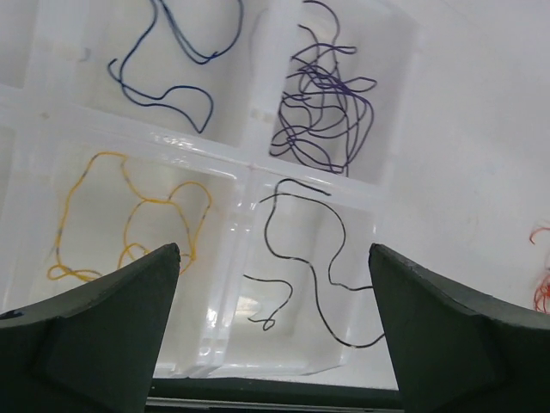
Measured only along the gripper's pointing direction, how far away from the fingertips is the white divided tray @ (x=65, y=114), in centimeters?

about 7.6 cm

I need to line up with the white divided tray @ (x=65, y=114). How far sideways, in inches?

4.5 in to the left

